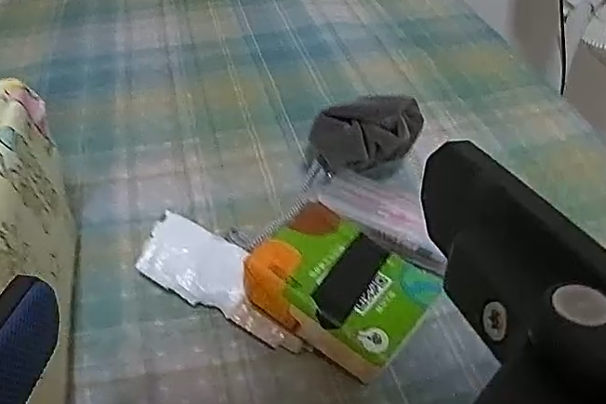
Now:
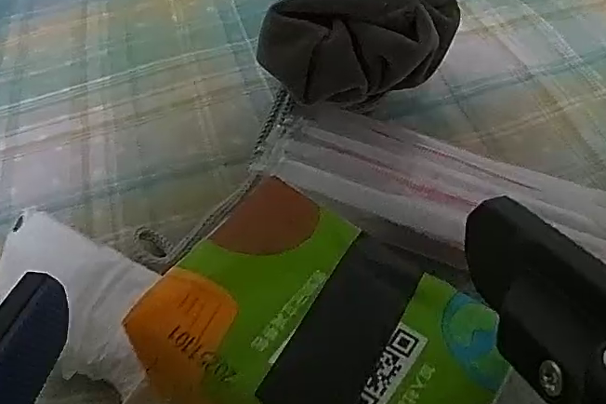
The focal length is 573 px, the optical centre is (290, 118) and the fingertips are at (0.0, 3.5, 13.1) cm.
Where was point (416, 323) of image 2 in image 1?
[387, 273]
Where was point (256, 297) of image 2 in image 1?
[310, 254]
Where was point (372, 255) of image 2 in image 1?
[367, 241]
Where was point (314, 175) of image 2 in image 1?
[337, 203]
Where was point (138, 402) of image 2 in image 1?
[238, 312]
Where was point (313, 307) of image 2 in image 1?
[338, 261]
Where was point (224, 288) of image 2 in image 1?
[295, 248]
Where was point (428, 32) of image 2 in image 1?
[404, 132]
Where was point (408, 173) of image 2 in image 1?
[387, 206]
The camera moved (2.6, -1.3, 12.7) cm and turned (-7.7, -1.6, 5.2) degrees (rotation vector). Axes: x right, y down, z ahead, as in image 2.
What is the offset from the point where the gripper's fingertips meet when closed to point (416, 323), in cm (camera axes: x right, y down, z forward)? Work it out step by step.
Same point in image 1: (387, 273)
Lens distortion: large, but it has little effect on this depth
Without the rotation = (387, 273) rotated by (7.7, 1.6, -5.2) degrees = (411, 184)
Disparity in y = 184 − 323 = -139 px
Pixels from centre = 184 − 118 = 66 px
Depth = (focal length × move down − pixels from centre × move ahead) / disparity = (573 × (-1.3) − 66 × 12.7) / (-139) = (-744.9 − 838.2) / (-139) = -1583.1 / (-139) = 11.4 cm
Right of the camera ≈ 2.7 cm
Down from the camera ≈ 4.4 cm
Offset = (right, down, depth) − fingertips = (2.7, 4.4, 11.4) − (0.0, 3.5, 13.1) = (2.7, 0.9, -1.7) cm
Would the fingertips close on that exact spot? maybe
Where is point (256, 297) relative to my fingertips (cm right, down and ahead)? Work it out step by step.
Same point in image 1: (310, 254)
Lens distortion: small
Without the rotation = (310, 254) rotated by (7.7, 1.6, -5.2) degrees = (334, 172)
Disparity in y = 172 − 297 = -125 px
Pixels from centre = 172 − 118 = 54 px
Depth = (focal length × move down − pixels from centre × move ahead) / disparity = (573 × (-1.3) − 54 × 12.7) / (-125) = (-744.9 − 685.8) / (-125) = -1430.7 / (-125) = 11.4 cm
Right of the camera = (x − centre x) × depth / focal length = (256 − 290) × 11.4 / 573 = -0.7 cm
Down from the camera = (y − centre y) × depth / focal length = (297 − 118) × 11.4 / 573 = 3.6 cm
Offset = (right, down, depth) − fingertips = (-0.7, 3.6, 11.4) − (0.0, 3.5, 13.1) = (-0.7, 0.1, -1.7) cm
Would the fingertips close on that exact spot? yes
